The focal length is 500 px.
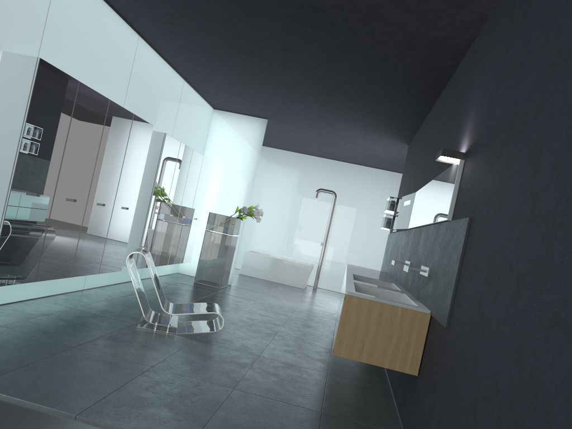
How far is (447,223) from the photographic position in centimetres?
425

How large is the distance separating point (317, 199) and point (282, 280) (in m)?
2.74

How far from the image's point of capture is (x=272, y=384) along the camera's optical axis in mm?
4784

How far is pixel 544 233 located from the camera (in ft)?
7.02

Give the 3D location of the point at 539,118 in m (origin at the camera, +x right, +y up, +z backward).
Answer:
(1.29, 0.54, -2.52)

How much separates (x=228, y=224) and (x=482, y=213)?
7362mm

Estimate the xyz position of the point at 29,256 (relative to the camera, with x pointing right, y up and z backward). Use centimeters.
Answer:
(-266, -33, -513)

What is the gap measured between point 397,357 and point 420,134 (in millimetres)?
5227

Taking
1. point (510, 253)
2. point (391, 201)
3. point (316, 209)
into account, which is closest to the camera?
point (510, 253)

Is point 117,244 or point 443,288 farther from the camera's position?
point 117,244

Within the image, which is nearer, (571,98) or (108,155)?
(571,98)

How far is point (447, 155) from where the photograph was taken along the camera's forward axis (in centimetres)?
428

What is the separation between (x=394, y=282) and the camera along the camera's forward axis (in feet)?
22.6

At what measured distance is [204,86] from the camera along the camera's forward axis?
9325 millimetres

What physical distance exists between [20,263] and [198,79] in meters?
5.08

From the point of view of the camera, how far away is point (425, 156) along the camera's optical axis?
23.2 ft

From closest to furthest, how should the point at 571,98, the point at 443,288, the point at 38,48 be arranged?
the point at 571,98 → the point at 443,288 → the point at 38,48

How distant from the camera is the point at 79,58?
5904 mm

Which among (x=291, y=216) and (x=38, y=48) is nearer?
(x=38, y=48)

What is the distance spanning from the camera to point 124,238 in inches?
284

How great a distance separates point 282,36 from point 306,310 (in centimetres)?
554

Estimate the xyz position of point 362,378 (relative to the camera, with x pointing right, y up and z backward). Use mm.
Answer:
(886, -1767, -5715)

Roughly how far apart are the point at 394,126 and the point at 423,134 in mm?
1192
